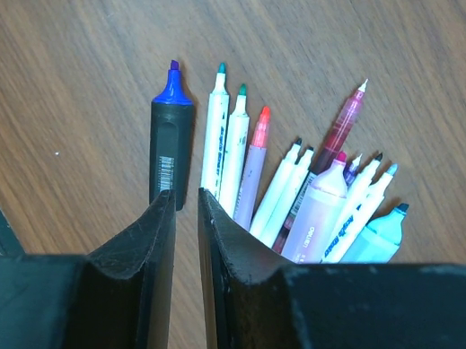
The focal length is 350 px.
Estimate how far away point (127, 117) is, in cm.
24.6
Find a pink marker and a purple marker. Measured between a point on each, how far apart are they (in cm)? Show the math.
Pink marker: pixel (310, 236), depth ≈ 21.4 cm
Purple marker: pixel (258, 148), depth ≈ 22.3 cm
Offset across the image ≈ 6.1 cm
Depth offset = 22.3 − 21.4 = 0.9 cm
Straight-line distance = √(offset across the image² + depth offset²) = √(6.1² + 0.9²) = 6.2 cm
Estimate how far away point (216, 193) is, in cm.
23.6
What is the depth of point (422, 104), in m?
0.210
